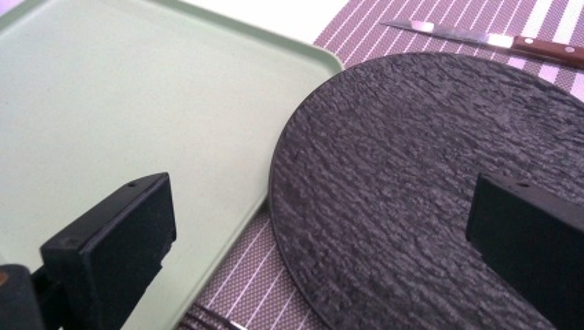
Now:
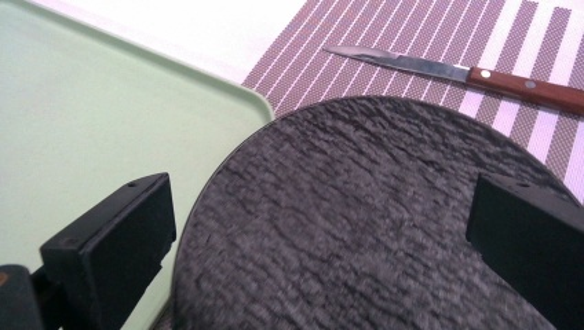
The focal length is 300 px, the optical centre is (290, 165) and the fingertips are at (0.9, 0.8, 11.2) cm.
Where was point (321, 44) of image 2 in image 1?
[378, 18]
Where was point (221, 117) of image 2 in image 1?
[293, 71]
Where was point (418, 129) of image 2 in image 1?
[472, 80]
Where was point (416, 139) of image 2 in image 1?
[470, 88]
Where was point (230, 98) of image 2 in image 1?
[301, 57]
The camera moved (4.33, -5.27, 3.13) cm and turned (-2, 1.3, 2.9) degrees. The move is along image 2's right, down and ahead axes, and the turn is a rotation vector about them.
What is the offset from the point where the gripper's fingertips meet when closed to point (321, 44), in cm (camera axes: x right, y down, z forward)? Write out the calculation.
In image 1: (378, 18)
Lens distortion: small
With the camera's turn undone = (378, 18) rotated by (2, -1.3, -2.9) degrees = (364, 2)
Parallax in x = 364 - 321 = 43 px
Pixels from centre = 364 - 290 = 74 px
Depth = (focal length * move right - pixels from centre * move ahead) / parallax = (300 * 4.33 - 74 * 3.13) / 43 = (1299 - 231.62) / 43 = 1067.38 / 43 = 24.8 cm
Right of the camera = (x - centre x) * depth / focal length = (321 - 290) * 24.8 / 300 = 2.6 cm
Down from the camera = (y - centre y) * depth / focal length = (44 - 165) * 24.8 / 300 = -10.0 cm
Offset = (right, down, depth) - fingertips = (2.6, -10.0, 24.8) - (0.9, 0.8, 11.2) = (1.7, -10.8, 13.6) cm
Between the fingers? no
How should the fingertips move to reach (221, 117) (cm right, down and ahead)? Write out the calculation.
In image 1: (293, 71)
Lens distortion: small
With the camera's turn undone = (293, 71) rotated by (2, -1.3, -2.9) degrees = (281, 59)
Parallax in x = 281 - 221 = 60 px
Pixels from centre = 281 - 290 = -9 px
Depth = (focal length * move right - pixels from centre * move ahead) / parallax = (300 * 4.33 - (-9) * 3.13) / 60 = (1299 - (-28.17)) / 60 = 1327.17 / 60 = 22.1 cm
Right of the camera = (x - centre x) * depth / focal length = (221 - 290) * 22.1 / 300 = -5.1 cm
Down from the camera = (y - centre y) * depth / focal length = (117 - 165) * 22.1 / 300 = -3.5 cm
Offset = (right, down, depth) - fingertips = (-5.1, -3.5, 22.1) - (0.9, 0.8, 11.2) = (-6.0, -4.3, 10.9) cm
Between the fingers? no
